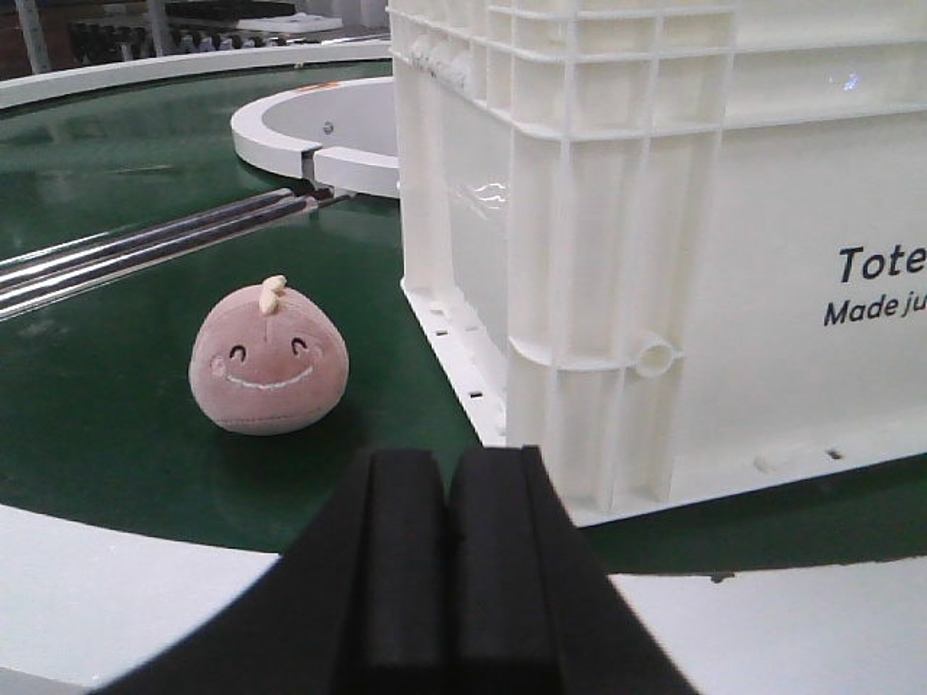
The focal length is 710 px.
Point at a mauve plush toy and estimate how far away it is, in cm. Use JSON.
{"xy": [268, 362], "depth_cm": 35.3}
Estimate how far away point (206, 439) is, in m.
0.39
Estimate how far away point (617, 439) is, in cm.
30.6
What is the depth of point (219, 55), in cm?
161.2
